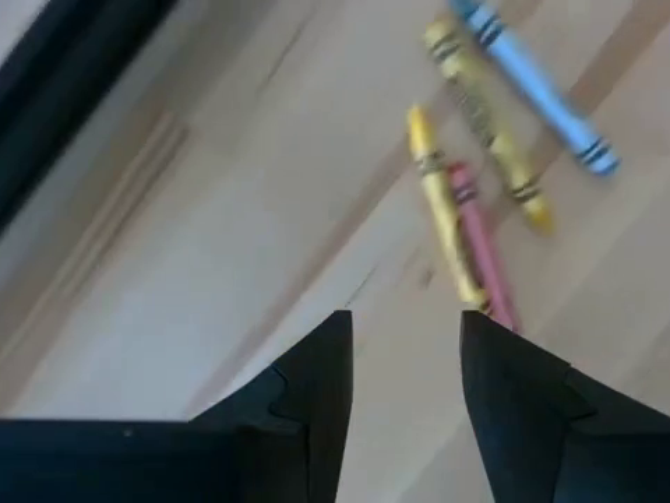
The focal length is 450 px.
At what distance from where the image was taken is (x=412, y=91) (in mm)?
164

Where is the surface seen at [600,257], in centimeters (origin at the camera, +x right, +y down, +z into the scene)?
(11.1, 0.3, 18.0)

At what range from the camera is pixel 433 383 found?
0.603 ft

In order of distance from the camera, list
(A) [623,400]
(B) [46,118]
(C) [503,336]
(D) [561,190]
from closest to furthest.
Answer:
1. (A) [623,400]
2. (C) [503,336]
3. (B) [46,118]
4. (D) [561,190]

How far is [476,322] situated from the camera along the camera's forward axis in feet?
0.307

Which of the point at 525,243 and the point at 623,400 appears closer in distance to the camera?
the point at 623,400

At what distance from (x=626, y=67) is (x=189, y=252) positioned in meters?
0.182

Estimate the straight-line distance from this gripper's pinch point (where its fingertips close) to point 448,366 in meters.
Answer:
0.085

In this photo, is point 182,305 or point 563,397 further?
point 182,305

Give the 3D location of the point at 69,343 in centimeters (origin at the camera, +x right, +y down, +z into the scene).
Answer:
(-9.7, 3.3, 17.2)

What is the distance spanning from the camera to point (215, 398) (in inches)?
7.04

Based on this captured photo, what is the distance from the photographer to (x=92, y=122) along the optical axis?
0.160 meters

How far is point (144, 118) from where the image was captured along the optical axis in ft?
0.527

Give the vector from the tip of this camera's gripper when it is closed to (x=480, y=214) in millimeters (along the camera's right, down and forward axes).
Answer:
(37, -34, 60)

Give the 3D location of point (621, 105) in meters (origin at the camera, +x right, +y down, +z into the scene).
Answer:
(0.114, -0.058, 0.170)

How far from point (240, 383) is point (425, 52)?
0.143 m

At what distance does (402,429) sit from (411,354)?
3.3 cm

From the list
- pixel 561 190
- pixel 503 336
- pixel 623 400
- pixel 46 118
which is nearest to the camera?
pixel 623 400

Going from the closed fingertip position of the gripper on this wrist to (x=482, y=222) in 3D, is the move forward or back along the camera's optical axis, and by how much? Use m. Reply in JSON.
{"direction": "forward", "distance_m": 0.060}

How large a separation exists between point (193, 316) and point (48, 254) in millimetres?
54

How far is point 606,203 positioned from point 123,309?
19.2cm

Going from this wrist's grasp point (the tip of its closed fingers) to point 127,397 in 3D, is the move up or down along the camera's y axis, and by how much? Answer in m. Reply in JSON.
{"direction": "down", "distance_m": 0.035}

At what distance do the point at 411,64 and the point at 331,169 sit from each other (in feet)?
0.157

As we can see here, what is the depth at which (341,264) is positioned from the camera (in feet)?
0.569

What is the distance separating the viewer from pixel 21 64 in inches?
5.60

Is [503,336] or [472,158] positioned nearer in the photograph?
[503,336]

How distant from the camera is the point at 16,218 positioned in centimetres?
16.4
